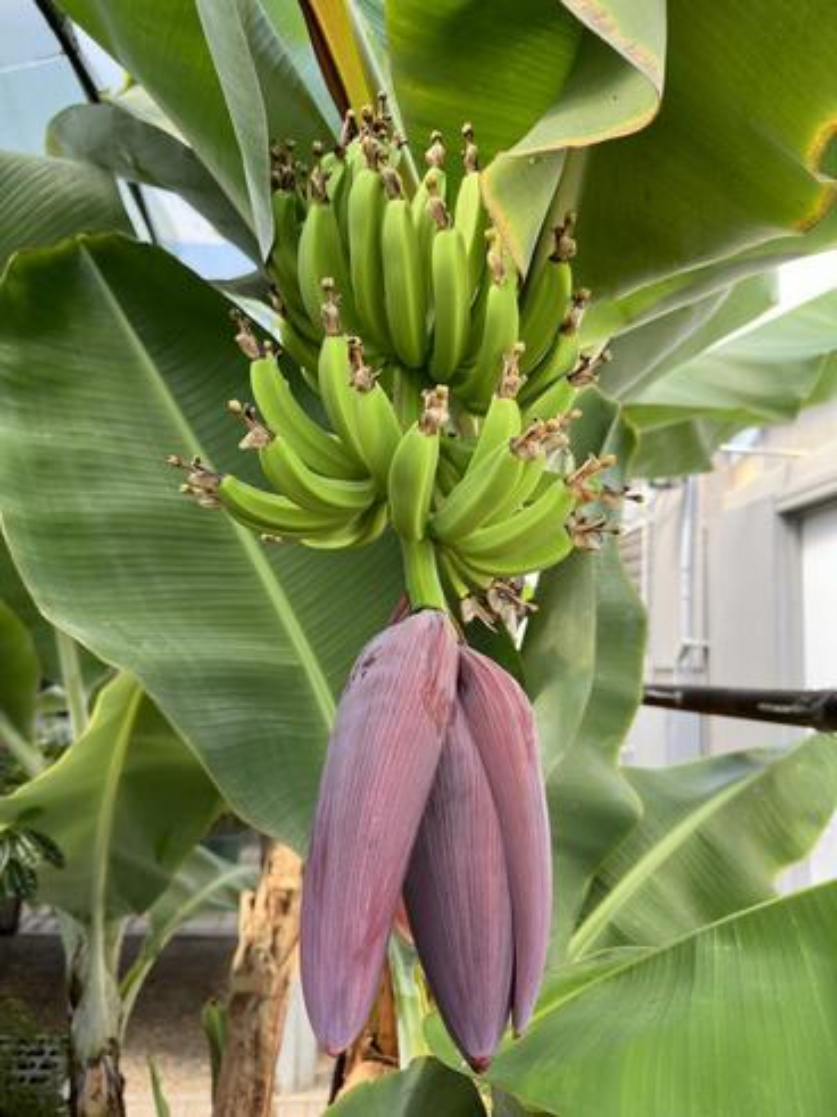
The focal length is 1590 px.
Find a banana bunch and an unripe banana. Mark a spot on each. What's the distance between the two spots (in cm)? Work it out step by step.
Banana bunch: pixel (417, 381), depth ≈ 101.6 cm
Unripe banana: pixel (367, 249), depth ≈ 98.6 cm
Difference across the image ≈ 8.4 cm
Depth difference = 101.6 - 98.6 = 3.0 cm
Distance = √(difference across the image² + depth difference²) = √(8.4² + 3.0²) = 8.9 cm
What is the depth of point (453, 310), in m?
0.96
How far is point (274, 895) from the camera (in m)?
1.44
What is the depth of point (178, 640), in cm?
107.4
